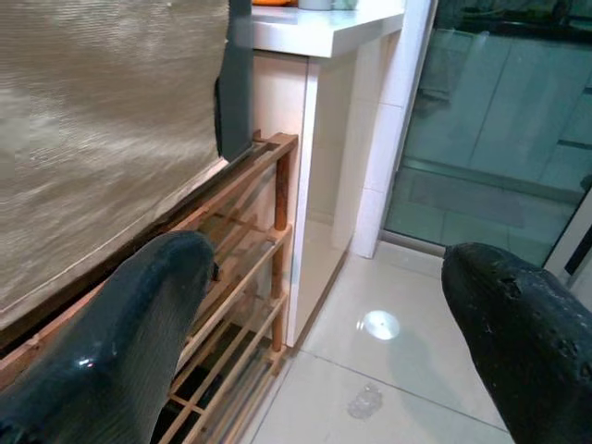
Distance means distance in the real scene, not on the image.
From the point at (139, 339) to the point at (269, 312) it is 763 mm.
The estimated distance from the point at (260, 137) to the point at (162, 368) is 590 mm.
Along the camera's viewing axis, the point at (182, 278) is 83 mm out.
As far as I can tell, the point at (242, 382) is 852 mm from the camera.
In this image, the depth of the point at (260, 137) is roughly 640 mm.
